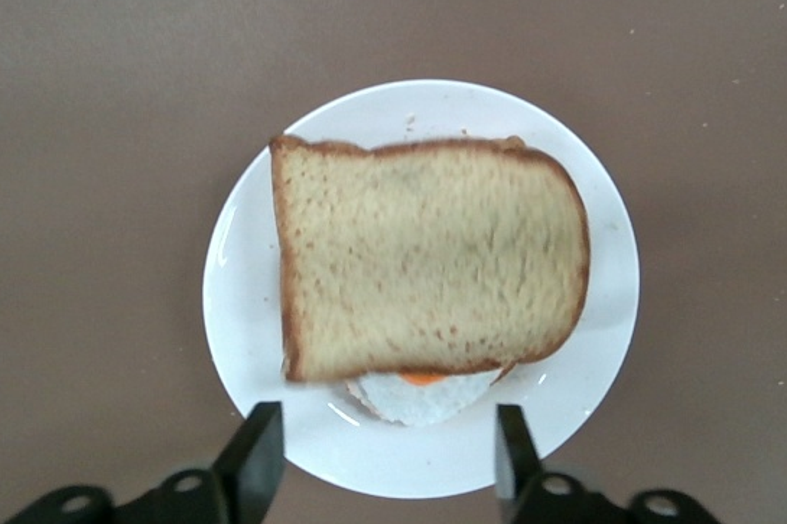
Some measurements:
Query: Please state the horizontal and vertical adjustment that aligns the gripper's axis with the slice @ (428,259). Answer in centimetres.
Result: Right: 1.1cm, then up: 3.6cm
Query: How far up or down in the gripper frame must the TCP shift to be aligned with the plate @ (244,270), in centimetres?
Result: Up: 2.6cm
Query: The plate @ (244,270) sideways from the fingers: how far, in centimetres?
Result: Left: 8.0cm
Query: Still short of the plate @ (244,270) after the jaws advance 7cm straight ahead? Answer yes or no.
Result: Yes
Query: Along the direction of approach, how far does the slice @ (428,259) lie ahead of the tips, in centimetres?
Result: 9.3cm
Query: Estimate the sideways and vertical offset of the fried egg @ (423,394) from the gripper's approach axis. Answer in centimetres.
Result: Right: 0.9cm, then down: 4.4cm
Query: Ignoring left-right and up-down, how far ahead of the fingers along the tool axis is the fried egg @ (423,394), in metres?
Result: 0.129m
